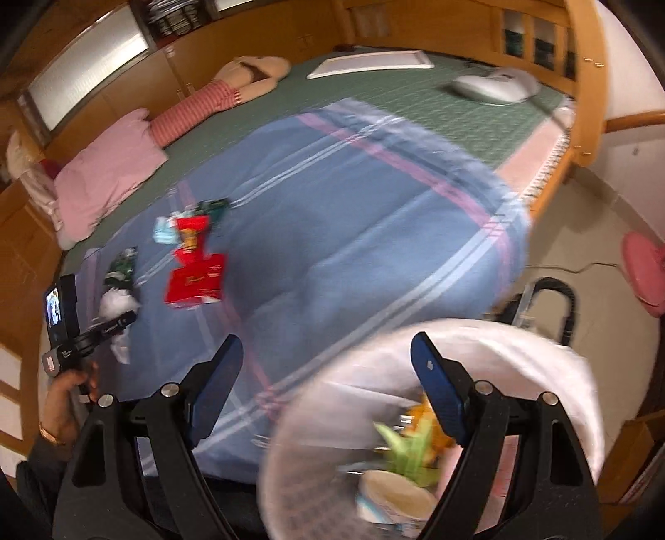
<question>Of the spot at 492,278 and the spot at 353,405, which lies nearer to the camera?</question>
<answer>the spot at 353,405</answer>
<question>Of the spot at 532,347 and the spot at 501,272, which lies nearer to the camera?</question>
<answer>the spot at 532,347</answer>
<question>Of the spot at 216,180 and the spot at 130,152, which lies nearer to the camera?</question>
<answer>the spot at 216,180</answer>
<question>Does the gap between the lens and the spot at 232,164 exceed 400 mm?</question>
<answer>yes</answer>
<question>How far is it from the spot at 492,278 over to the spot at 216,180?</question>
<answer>541 mm</answer>
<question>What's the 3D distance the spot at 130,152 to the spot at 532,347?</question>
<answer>1133 mm</answer>
